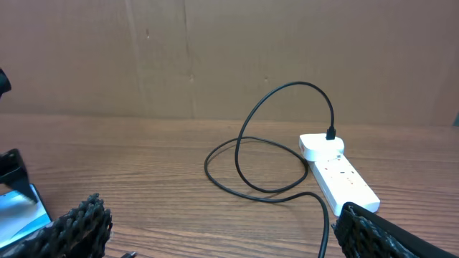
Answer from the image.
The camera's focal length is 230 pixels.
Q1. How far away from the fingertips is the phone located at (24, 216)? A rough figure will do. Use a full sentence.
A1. The straight-line distance between the gripper tips and the phone located at (24, 216) is 382 mm.

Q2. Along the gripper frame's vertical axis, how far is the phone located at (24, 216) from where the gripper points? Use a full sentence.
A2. The up/down move of the end effector in its own frame that lines it up with the phone located at (24, 216) is 179 mm down.

